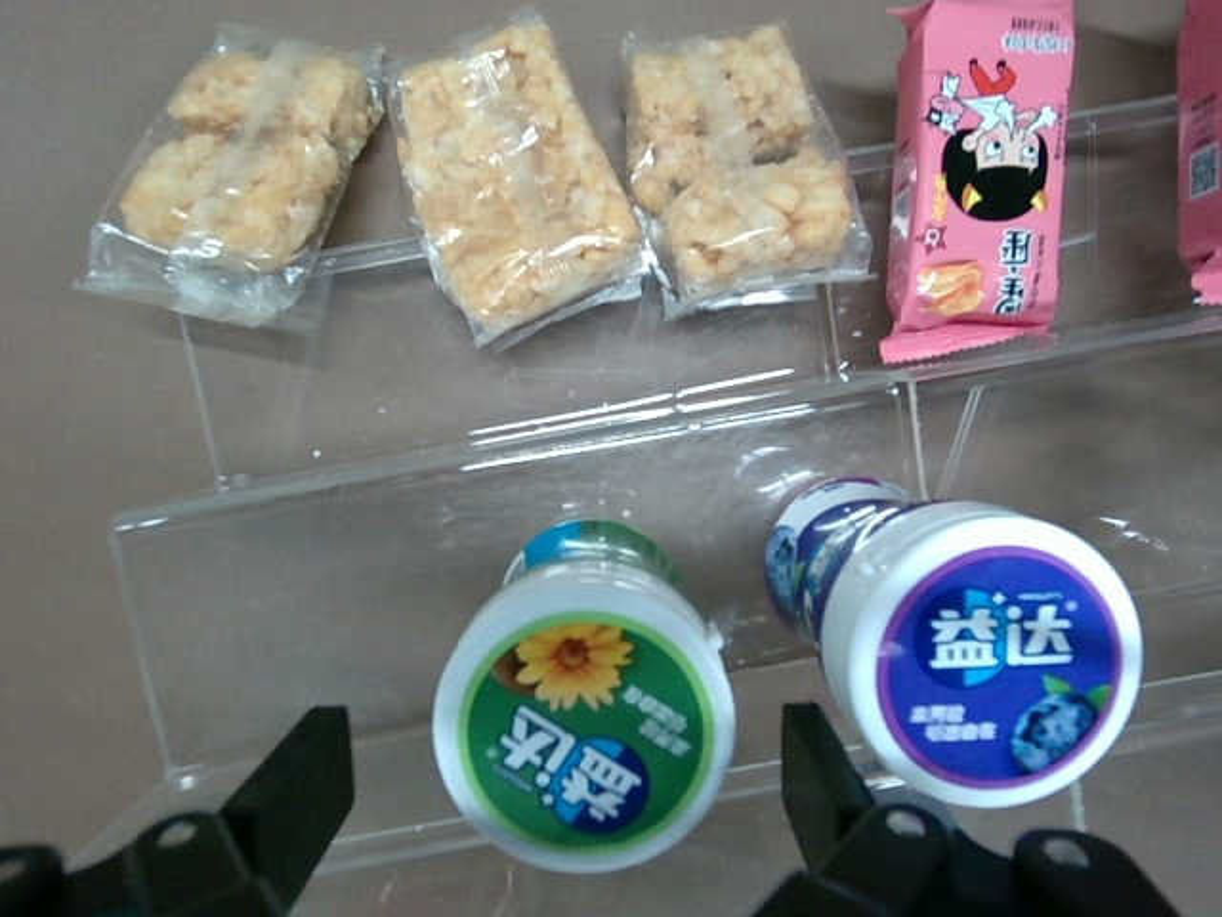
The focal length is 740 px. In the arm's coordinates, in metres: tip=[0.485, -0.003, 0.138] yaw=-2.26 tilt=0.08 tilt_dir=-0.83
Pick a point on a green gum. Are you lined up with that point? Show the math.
Green gum: at (583, 717)
Going straight down, the gripper lands at: (573, 712)
Offset right in the picture ≈ 0.003 m
Offset up in the picture ≈ 0.009 m
Picture right, in the arm's axes = (cos(yaw), sin(yaw)) = (cos(-2.26), sin(-2.26)) = (-0.636, -0.772)
Picture up, in the arm's axes = (-sin(yaw), cos(yaw)) = (0.772, -0.636)
Move = offset right × picture right + offset up × picture up = 0.003 × (-0.636, -0.772) + 0.009 × (0.772, -0.636) = (0.005, -0.008) m
Goal = tip + move = (0.485, -0.003) + (0.005, -0.008) = (0.490, -0.011) m
Length of the move = √(0.005² + (-0.008)²) = 0.009 m
Lined up (within 0.02 m)? 0.009 < 0.02, so yes
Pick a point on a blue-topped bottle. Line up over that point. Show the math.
Blue-topped bottle: at (980, 650)
Going straight down, the gripper lands at: (573, 712)
Offset right in the picture ≈ 0.074 m
Offset up in the picture ≈ 0.018 m
Picture right, in the arm's axes = (cos(yaw), sin(yaw)) = (cos(-2.26), sin(-2.26)) = (-0.636, -0.772)
Picture up, in the arm's axes = (-sin(yaw), cos(yaw)) = (0.772, -0.636)
Move = offset right × picture right + offset up × picture up = 0.074 × (-0.636, -0.772) + 0.018 × (0.772, -0.636) = (-0.033, -0.069) m
Goal = tip + move = (0.485, -0.003) + (-0.033, -0.069) = (0.452, -0.072) m
Length of the move = √((-0.033)² + (-0.069)²) = 0.076 m
Lined up already (within 0.02 m)? 0.076 ≥ 0.02, so no
